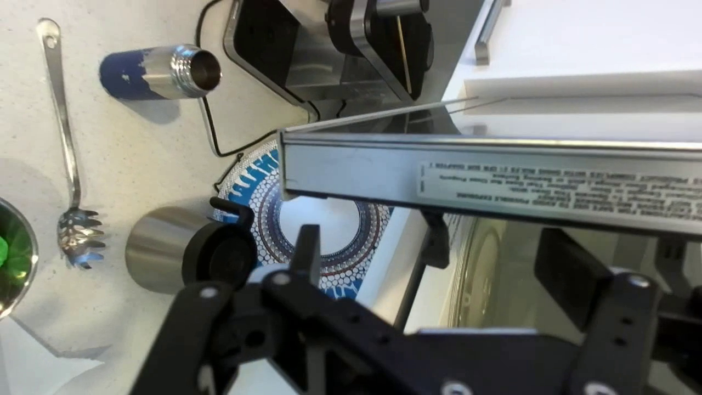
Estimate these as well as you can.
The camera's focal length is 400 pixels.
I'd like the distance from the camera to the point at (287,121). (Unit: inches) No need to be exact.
40 in
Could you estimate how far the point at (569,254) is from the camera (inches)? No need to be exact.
5 in
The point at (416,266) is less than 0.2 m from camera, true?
No
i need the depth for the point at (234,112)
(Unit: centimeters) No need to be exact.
86 cm
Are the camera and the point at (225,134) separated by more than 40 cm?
Yes
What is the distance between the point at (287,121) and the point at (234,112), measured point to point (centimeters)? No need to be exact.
18 cm
